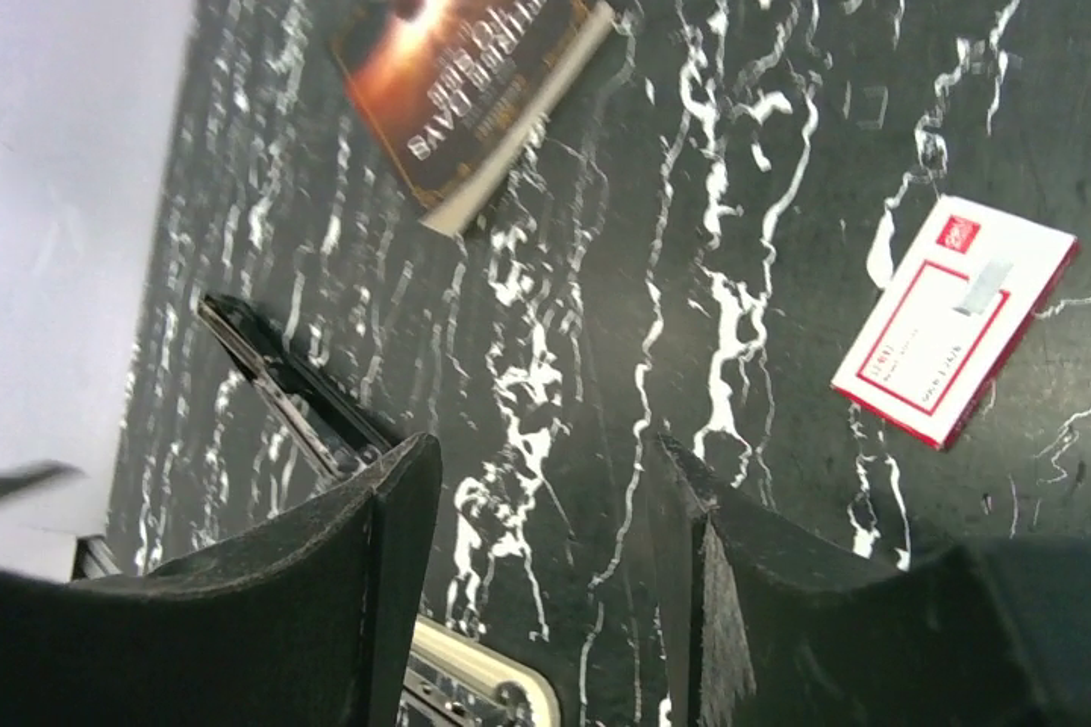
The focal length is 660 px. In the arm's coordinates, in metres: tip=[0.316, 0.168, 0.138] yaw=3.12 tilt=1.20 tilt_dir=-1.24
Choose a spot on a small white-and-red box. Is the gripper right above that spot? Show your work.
Small white-and-red box: at (985, 261)
Spot straight below the gripper: (770, 464)
Error right in the image ≈ 0.077 m
Error up in the image ≈ 0.058 m
Image right, in the arm's axes = (cos(yaw), sin(yaw)) = (cos(3.12), sin(3.12)) = (-1.000, 0.022)
Image up, in the arm's axes = (-sin(yaw), cos(yaw)) = (-0.022, -1.000)
Move = error right · image right + error up · image up = 0.077 · (-1.000, 0.022) + 0.058 · (-0.022, -1.000) = (-0.078, -0.056) m
Goal = tip + move = (0.316, 0.168) + (-0.078, -0.056) = (0.238, 0.112) m
Length of the move = √((-0.078)² + (-0.056)²) = 0.096 m
Lined up (within 0.02 m)? 0.096 ≥ 0.02, so no
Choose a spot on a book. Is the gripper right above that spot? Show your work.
Book: at (458, 67)
Spot straight below the gripper: (770, 464)
Error right in the image ≈ -0.162 m
Error up in the image ≈ 0.229 m
Image right, in the arm's axes = (cos(yaw), sin(yaw)) = (cos(3.12), sin(3.12)) = (-1.000, 0.022)
Image up, in the arm's axes = (-sin(yaw), cos(yaw)) = (-0.022, -1.000)
Move = error right · image right + error up · image up = -0.162 · (-1.000, 0.022) + 0.229 · (-0.022, -1.000) = (0.157, -0.233) m
Goal = tip + move = (0.316, 0.168) + (0.157, -0.233) = (0.473, -0.065) m
Length of the move = √(0.157² + (-0.233)²) = 0.281 m
Lined up (within 0.02 m)? 0.281 ≥ 0.02, so no
